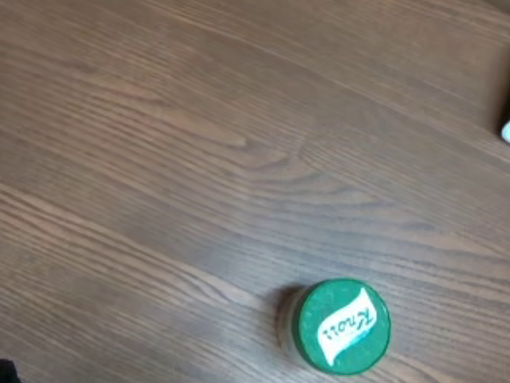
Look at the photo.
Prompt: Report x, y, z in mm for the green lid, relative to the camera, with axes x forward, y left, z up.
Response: [348, -46, -73]

